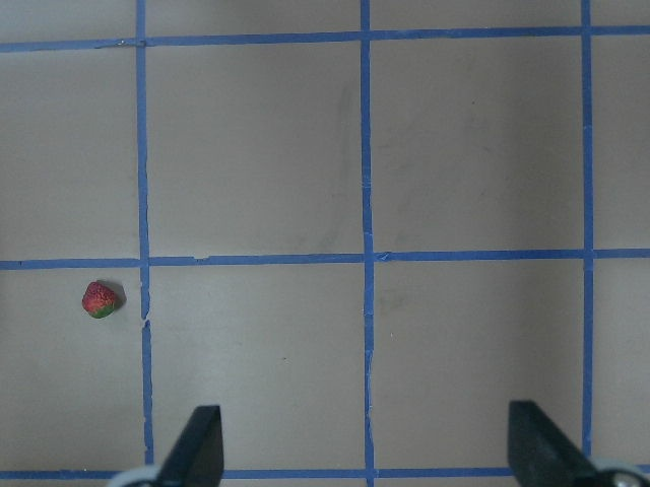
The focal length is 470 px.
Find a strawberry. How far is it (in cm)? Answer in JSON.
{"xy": [100, 299], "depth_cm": 48.7}
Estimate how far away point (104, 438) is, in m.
0.518
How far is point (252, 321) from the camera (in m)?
0.513
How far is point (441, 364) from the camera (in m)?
0.511
